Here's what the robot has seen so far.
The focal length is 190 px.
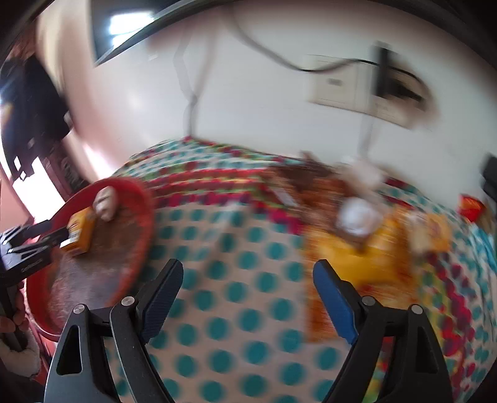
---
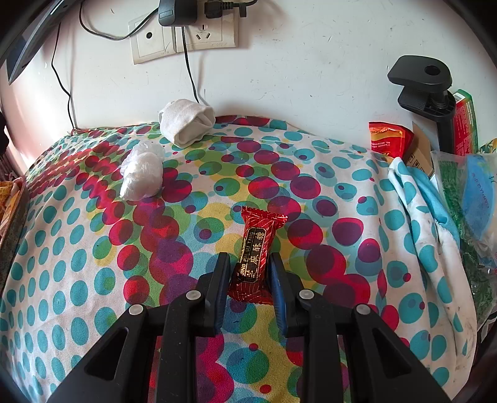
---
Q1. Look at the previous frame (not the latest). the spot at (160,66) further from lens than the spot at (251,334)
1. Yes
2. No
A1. 1. Yes

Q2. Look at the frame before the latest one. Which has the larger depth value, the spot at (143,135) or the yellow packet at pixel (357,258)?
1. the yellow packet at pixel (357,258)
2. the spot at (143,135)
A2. 2. the spot at (143,135)

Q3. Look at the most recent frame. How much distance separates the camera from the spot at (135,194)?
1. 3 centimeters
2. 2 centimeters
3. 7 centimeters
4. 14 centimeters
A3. 4. 14 centimeters

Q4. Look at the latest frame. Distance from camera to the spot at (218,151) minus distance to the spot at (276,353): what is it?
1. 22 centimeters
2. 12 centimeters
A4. 2. 12 centimeters

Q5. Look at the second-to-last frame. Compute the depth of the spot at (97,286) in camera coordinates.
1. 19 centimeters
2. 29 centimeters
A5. 1. 19 centimeters

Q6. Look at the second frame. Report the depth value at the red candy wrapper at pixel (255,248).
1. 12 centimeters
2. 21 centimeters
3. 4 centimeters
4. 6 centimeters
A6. 1. 12 centimeters

